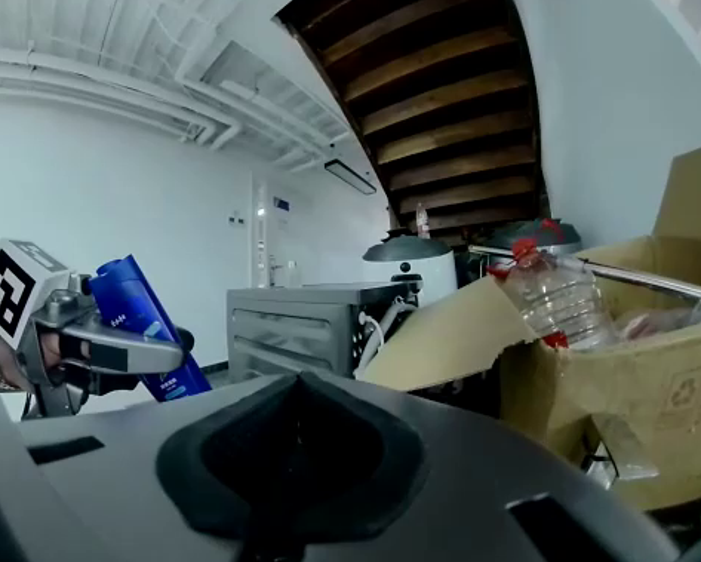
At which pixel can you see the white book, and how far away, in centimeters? The camera can't see the white book from here.
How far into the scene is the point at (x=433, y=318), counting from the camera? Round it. about 51 cm
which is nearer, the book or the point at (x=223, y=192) I can't tell, because I don't see any book.
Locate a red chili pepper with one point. I don't see a red chili pepper.
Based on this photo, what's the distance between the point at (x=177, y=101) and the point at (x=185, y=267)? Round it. about 139 cm
